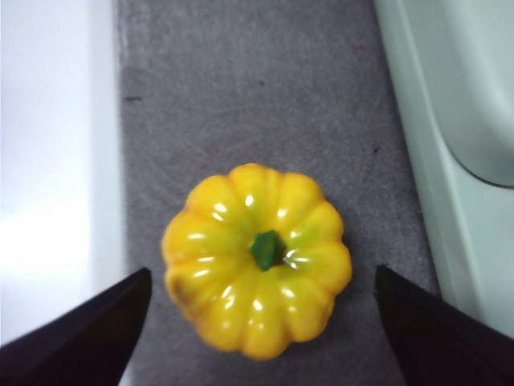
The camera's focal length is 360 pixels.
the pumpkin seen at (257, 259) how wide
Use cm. roughly 7.5 cm
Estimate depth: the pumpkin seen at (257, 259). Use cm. roughly 13.9 cm
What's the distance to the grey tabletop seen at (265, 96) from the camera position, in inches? roughly 8.4 in
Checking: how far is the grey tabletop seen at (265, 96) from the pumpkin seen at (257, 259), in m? roughly 0.110 m
